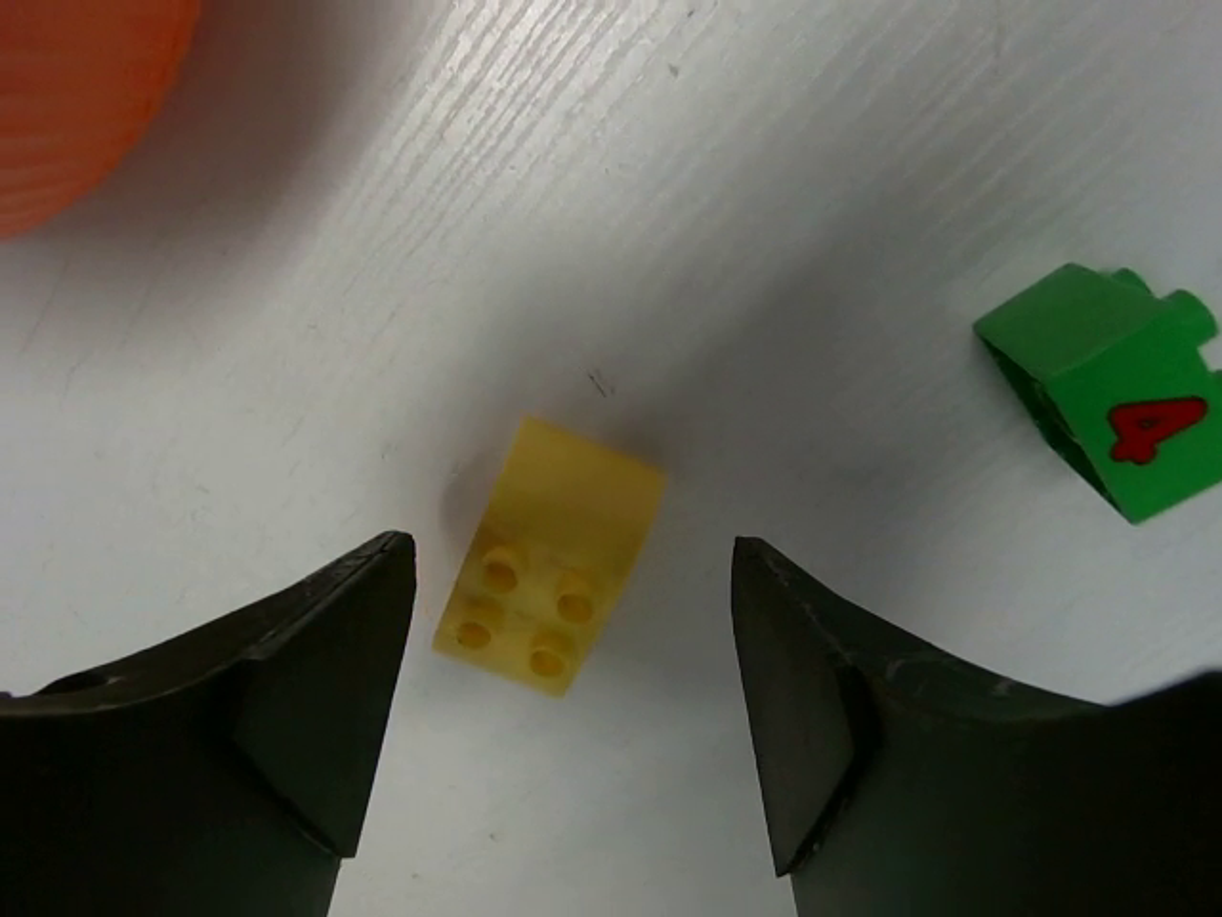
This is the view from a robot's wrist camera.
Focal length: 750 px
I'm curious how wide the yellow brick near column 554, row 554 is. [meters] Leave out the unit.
0.03

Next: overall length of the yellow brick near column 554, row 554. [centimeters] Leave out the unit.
6

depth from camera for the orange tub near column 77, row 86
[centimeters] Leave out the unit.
9

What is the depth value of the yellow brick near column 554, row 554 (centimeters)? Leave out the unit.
15

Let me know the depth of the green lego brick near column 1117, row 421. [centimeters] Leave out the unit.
11

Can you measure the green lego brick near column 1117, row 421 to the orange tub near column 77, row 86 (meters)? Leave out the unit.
0.15

